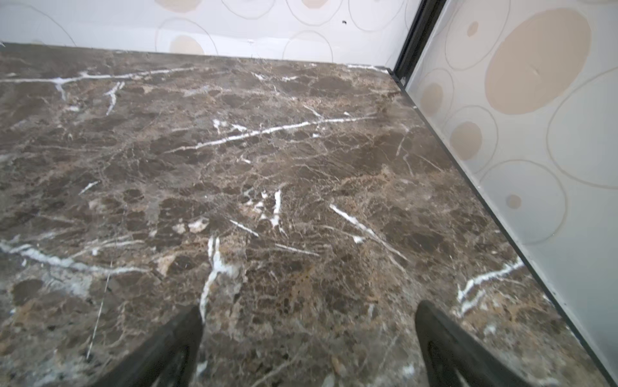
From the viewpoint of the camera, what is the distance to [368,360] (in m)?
0.150

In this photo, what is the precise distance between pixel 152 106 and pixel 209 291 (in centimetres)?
23.8

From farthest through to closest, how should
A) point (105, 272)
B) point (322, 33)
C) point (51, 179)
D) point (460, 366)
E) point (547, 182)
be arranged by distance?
1. point (322, 33)
2. point (547, 182)
3. point (51, 179)
4. point (105, 272)
5. point (460, 366)

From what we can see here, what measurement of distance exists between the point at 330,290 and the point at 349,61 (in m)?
0.434

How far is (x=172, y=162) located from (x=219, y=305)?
14.9 cm

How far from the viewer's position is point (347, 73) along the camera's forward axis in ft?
1.292

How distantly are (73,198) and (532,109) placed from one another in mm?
494

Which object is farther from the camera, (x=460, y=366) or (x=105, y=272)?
(x=105, y=272)

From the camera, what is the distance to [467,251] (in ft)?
0.684

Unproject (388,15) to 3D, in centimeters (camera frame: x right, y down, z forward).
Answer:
(14.9, -30.6, 40.2)

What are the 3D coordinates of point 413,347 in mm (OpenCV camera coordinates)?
(77, 105, 157)

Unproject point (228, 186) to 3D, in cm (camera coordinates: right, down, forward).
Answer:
(-8.0, -0.6, 21.9)

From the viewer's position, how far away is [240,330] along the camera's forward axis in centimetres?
15.0

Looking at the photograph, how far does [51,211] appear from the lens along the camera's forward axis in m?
0.181

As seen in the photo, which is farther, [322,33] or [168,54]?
[322,33]

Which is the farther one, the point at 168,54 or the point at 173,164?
the point at 168,54

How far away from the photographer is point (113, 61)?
12.64 inches

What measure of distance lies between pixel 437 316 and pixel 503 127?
1.082 ft

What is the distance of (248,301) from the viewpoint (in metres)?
0.161

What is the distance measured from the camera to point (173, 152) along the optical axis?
0.771 ft

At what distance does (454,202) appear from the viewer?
243mm

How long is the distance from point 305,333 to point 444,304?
11.6 cm

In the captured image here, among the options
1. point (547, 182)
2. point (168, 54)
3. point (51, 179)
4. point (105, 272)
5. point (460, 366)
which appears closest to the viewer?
point (460, 366)
